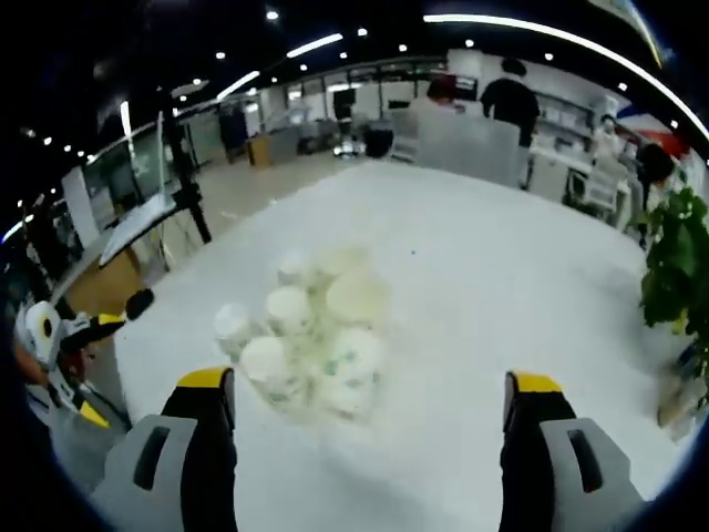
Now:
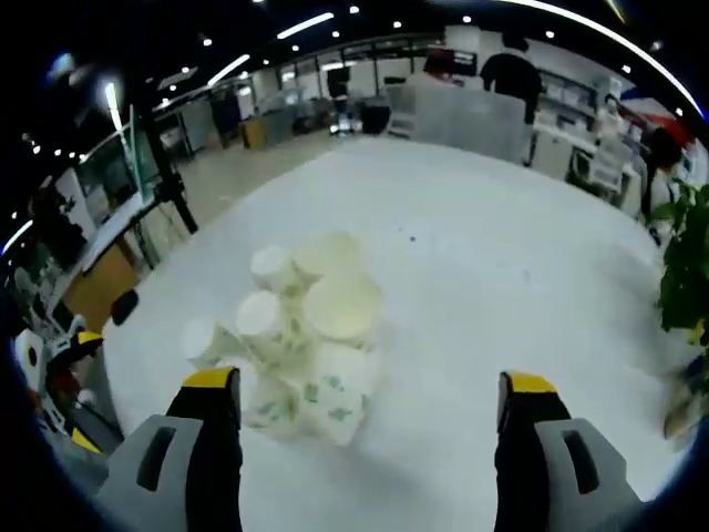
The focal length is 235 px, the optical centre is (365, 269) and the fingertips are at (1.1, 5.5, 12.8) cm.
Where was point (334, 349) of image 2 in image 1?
[349, 336]
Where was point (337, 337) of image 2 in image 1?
[353, 323]
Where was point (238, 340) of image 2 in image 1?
[262, 327]
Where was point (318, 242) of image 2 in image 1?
[330, 252]
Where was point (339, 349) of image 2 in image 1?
[354, 336]
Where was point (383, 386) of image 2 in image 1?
[388, 375]
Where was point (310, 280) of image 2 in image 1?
[328, 281]
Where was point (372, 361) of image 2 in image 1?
[380, 355]
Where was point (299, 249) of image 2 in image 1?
[315, 258]
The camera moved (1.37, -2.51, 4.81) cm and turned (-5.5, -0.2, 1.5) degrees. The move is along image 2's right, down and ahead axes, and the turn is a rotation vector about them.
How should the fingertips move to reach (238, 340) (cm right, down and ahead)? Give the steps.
Same point in image 1: (262, 327)
Lens distortion: too large to triangulate
Estimated depth: about 19.3 cm
Right of the camera: about -12.1 cm
Down from the camera: about 6.8 cm
From the fingertips = (right, down, depth) - fingertips = (-12.1, 6.8, 19.3) - (1.1, 5.5, 12.8) = (-13.2, 1.3, 6.5) cm
Between the fingers? no
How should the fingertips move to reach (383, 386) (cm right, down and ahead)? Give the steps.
Same point in image 1: (388, 375)
Lens distortion: too large to triangulate
Estimated depth: about 22.1 cm
Right of the camera: about 1.9 cm
Down from the camera: about 12.0 cm
From the fingertips = (right, down, depth) - fingertips = (1.9, 12.0, 22.1) - (1.1, 5.5, 12.8) = (0.8, 6.5, 9.3) cm
Between the fingers? no
